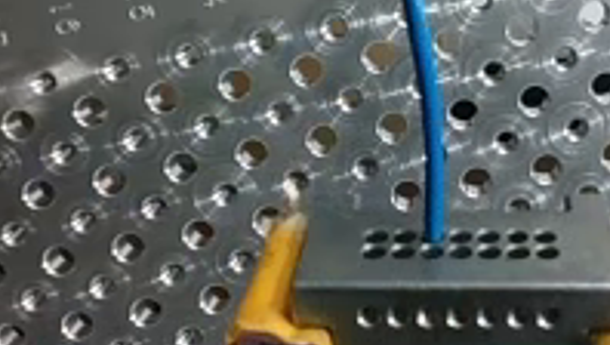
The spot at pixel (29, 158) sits 27.1 centimeters from the camera.
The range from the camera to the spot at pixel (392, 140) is 25.8 centimeters.
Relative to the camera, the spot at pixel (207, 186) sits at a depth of 26.7 centimeters.
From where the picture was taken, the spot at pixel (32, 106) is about 26.7 centimeters away.
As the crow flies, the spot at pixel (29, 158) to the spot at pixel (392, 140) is 10.0 centimeters.
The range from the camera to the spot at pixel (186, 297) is 27.7 centimeters.
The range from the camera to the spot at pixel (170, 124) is 26.4 centimeters.
